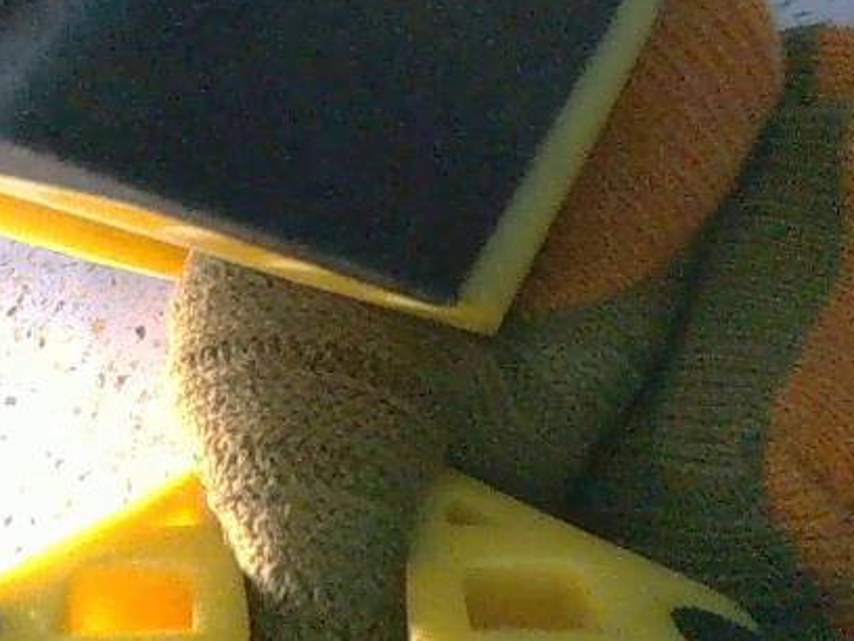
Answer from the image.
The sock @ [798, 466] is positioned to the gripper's right.
